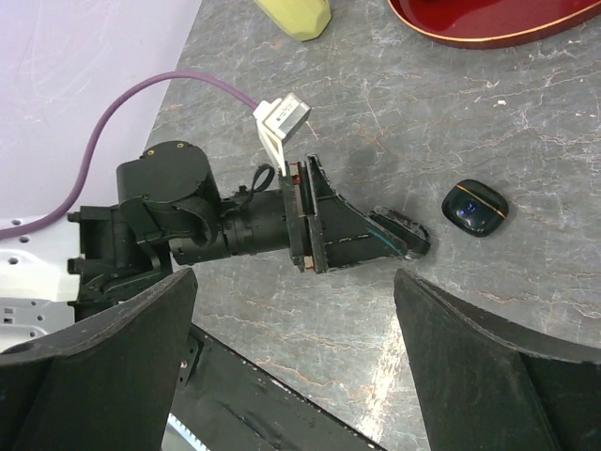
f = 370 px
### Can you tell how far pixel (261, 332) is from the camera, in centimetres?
around 44.8 centimetres

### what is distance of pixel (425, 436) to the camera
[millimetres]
around 322 millimetres

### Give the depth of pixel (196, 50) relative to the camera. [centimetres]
around 69.4 centimetres

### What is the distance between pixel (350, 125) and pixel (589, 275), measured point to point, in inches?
around 11.2 inches

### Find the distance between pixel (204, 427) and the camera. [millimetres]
around 456 millimetres

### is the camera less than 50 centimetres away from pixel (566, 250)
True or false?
true

